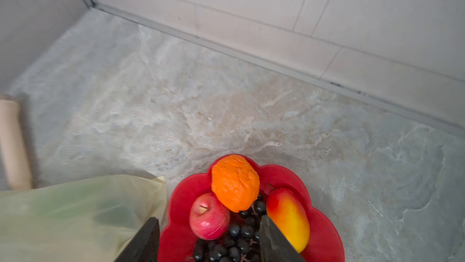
Input: What is the distance between the camera and the mango at (285, 211)? Report lengths in centimetres.
Output: Approximately 25.9 centimetres.
Input: left/right distance from the fingertips to the mango at (285, 211)
Report lengths in centimetres.
Output: Looks like 10.9 centimetres right.
